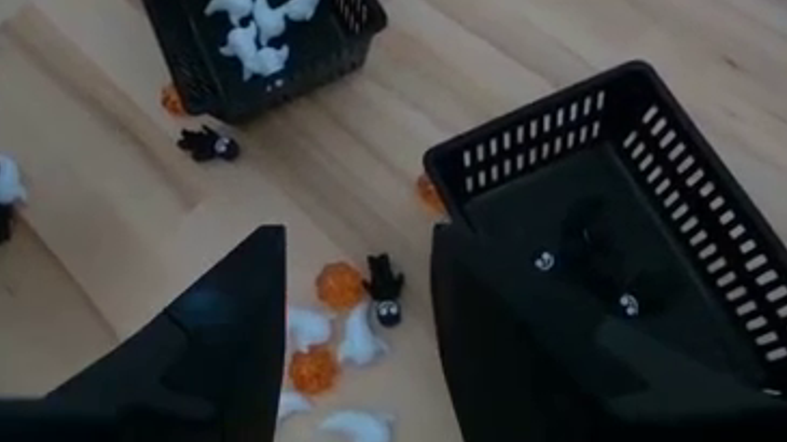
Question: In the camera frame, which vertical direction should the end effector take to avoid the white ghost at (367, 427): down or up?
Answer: up

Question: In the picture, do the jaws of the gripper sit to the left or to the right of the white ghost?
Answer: left

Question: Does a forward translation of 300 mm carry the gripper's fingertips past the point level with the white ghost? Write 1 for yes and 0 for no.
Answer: 1

